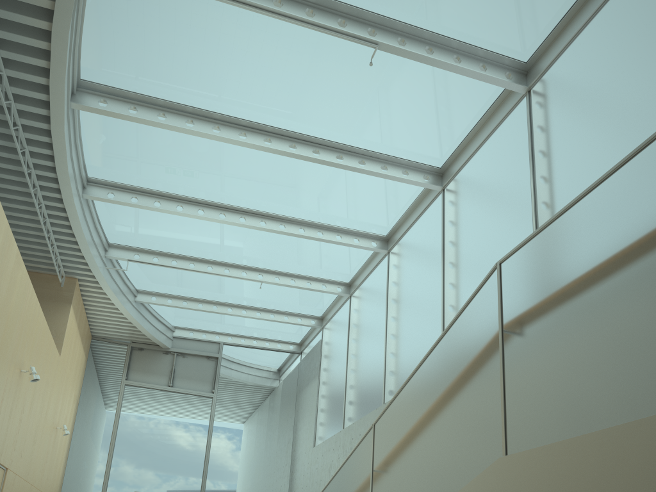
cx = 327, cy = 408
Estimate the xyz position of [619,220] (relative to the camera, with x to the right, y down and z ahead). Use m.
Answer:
(1.09, -0.70, 2.03)

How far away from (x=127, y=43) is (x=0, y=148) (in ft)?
6.59

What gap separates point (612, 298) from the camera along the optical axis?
6.58 ft

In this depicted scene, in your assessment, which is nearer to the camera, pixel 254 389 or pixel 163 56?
pixel 163 56

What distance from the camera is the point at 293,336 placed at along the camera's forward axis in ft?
42.6

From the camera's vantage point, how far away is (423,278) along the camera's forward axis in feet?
24.0

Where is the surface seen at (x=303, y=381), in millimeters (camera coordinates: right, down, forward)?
(-575, -639, 12682)

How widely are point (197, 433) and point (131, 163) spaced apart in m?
6.32

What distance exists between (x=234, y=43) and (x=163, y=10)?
2.26 feet

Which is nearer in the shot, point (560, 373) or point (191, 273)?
point (560, 373)

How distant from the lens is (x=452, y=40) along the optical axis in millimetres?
5245

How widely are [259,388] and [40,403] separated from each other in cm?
564

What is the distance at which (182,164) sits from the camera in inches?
277

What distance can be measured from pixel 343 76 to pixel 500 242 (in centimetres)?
238

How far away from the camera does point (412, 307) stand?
7515 millimetres

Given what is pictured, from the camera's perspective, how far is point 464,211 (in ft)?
21.4

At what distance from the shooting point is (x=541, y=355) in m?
2.34

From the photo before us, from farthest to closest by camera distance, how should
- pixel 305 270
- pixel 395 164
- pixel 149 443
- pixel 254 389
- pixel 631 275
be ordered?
1. pixel 254 389
2. pixel 149 443
3. pixel 305 270
4. pixel 395 164
5. pixel 631 275

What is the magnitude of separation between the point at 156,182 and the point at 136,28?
2.38 metres

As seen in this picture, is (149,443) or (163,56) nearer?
(163,56)

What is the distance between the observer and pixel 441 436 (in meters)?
3.06

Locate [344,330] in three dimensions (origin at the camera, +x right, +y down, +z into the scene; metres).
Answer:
(0.31, -1.48, 10.35)

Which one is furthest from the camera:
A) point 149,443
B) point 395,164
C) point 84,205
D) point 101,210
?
point 149,443
